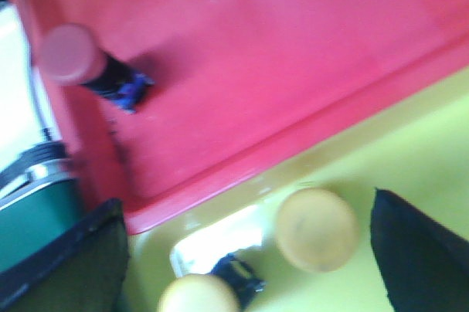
| planar gripper move to the red tray located at (309, 45) | right 4.5 cm and up 2.6 cm |
| TCP lateral offset to the yellow tray located at (448, 153) | right 12.6 cm |
| fingertips to the yellow tray located at (448, 153) along approach axis | 11.6 cm |
